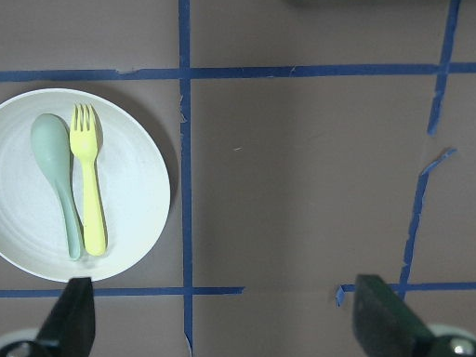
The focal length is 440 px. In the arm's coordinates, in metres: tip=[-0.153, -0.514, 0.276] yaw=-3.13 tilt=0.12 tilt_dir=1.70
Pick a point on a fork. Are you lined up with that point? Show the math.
Fork: at (89, 191)
Where the gripper would land: (205, 129)
Gap right in the picture ≈ -0.115 m
Gap up in the picture ≈ -0.056 m
Picture right, in the arm's axes = (cos(yaw), sin(yaw)) = (cos(-3.13), sin(-3.13)) = (-1.000, -0.012)
Picture up, in the arm's axes = (-sin(yaw), cos(yaw)) = (0.012, -1.000)
Move = gap right × picture right + gap up × picture up = -0.115 × (-1.000, -0.012) + (-0.056) × (0.012, -1.000) = (0.114, 0.057) m
Goal = tip + move = (-0.153, -0.514) + (0.114, 0.057) = (-0.039, -0.457) m
Length of the move = √(0.114² + 0.057²) = 0.127 m
Lined up (within 0.02 m)? 0.127 ≥ 0.02, so no
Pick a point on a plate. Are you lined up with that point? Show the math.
Plate: at (8, 191)
Where the gripper would land: (205, 129)
Gap right in the picture ≈ -0.197 m
Gap up in the picture ≈ -0.057 m
Picture right, in the arm's axes = (cos(yaw), sin(yaw)) = (cos(-3.13), sin(-3.13)) = (-1.000, -0.012)
Picture up, in the arm's axes = (-sin(yaw), cos(yaw)) = (0.012, -1.000)
Move = gap right × picture right + gap up × picture up = -0.197 × (-1.000, -0.012) + (-0.057) × (0.012, -1.000) = (0.196, 0.059) m
Goal = tip + move = (-0.153, -0.514) + (0.196, 0.059) = (0.043, -0.455) m
Length of the move = √(0.196² + 0.059²) = 0.205 m
Lined up (within 0.02 m)? 0.205 ≥ 0.02, so no
